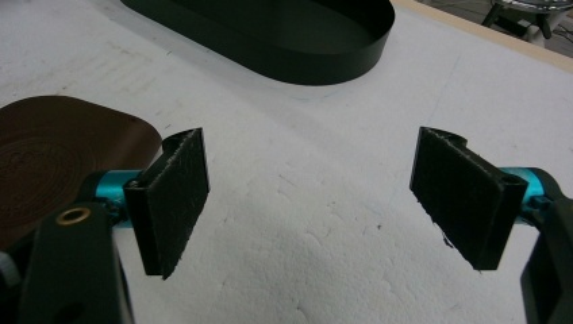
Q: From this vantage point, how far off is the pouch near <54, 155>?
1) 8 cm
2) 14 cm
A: 2
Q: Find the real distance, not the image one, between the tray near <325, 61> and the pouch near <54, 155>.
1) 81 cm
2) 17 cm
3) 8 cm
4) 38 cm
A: 2
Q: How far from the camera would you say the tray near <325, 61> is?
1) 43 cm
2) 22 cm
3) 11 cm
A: 2
